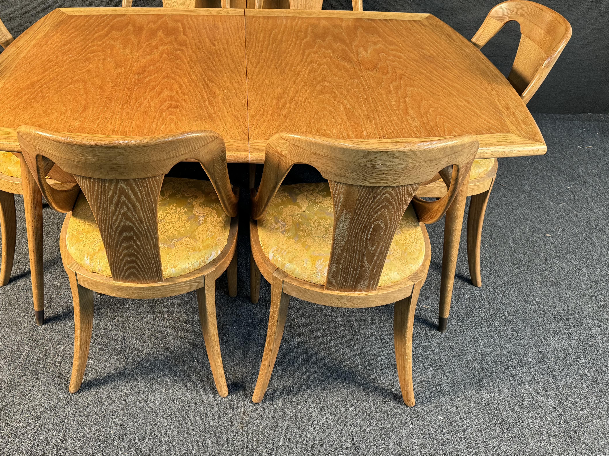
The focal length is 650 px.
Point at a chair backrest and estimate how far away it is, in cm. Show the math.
Location: (368, 193)
Edges: (253, 211), (468, 175)
Size in pixels = √((468 − 253)² + (211 − 175)²) = 218 px
Real size ≈ 48.7 cm
Distance = focal length × real size / size in pixels = 650 × 48.7 / 218 = 145.2 cm
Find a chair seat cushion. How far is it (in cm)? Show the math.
Location: (315, 232)
Edges: (257, 221), (424, 254)
Size in pixels = √((424 − 257)² + (254 − 221)²) = 170 px
Real size ≈ 46.1 cm
Distance = focal length × real size / size in pixels = 650 × 46.1 / 170 = 176.3 cm
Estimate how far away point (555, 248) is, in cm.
243.4
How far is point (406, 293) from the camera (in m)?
1.71
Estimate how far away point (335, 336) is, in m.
2.06
